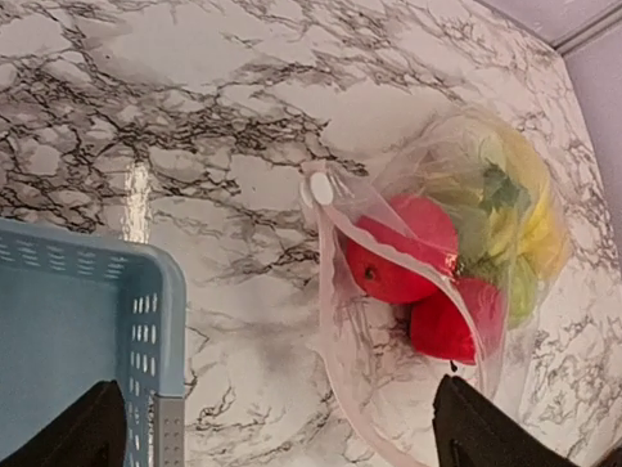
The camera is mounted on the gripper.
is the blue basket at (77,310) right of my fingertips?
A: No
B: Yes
A: No

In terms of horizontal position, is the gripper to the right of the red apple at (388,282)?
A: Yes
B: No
B: No

